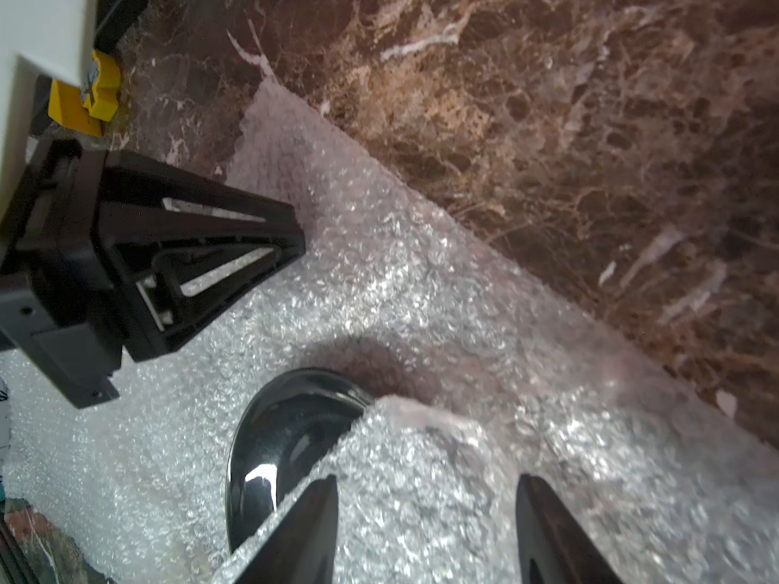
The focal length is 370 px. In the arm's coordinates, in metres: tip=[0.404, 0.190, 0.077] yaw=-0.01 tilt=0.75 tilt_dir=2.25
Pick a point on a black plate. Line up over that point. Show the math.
Black plate: pixel (300, 413)
Where the gripper would land: (496, 441)
Gap right in the picture ≈ -0.095 m
Gap up in the picture ≈ 0.001 m
Picture right, in the arm's axes = (cos(yaw), sin(yaw)) = (cos(-0.01), sin(-0.01)) = (1.000, -0.010)
Picture up, in the arm's axes = (-sin(yaw), cos(yaw)) = (0.010, 1.000)
Move = gap right × picture right + gap up × picture up = -0.095 × (1.000, -0.010) + 0.001 × (0.010, 1.000) = (-0.095, 0.002) m
Goal = tip + move = (0.404, 0.190) + (-0.095, 0.002) = (0.309, 0.192) m
Distance to move = √((-0.095)² + 0.002²) = 0.095 m
Lined up before the move (within 0.02 m)? 0.095 ≥ 0.02, so no
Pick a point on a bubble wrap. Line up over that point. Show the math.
Bubble wrap: pixel (402, 305)
Where the gripper would land: (496, 441)
Gap right in the picture ≈ -0.045 m
Gap up in the picture ≈ 0.051 m
Picture right, in the arm's axes = (cos(yaw), sin(yaw)) = (cos(-0.01), sin(-0.01)) = (1.000, -0.010)
Picture up, in the arm's axes = (-sin(yaw), cos(yaw)) = (0.010, 1.000)
Move = gap right × picture right + gap up × picture up = -0.045 × (1.000, -0.010) + 0.051 × (0.010, 1.000) = (-0.044, 0.051) m
Goal = tip + move = (0.404, 0.190) + (-0.044, 0.051) = (0.360, 0.241) m
Distance to move = √((-0.044)² + 0.051²) = 0.067 m
Lined up before the move (within 0.02 m)? 0.067 ≥ 0.02, so no
